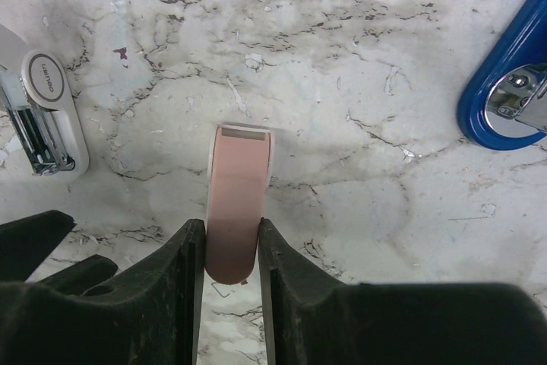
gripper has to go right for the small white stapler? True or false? false
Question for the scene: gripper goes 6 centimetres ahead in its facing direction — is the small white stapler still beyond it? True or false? false
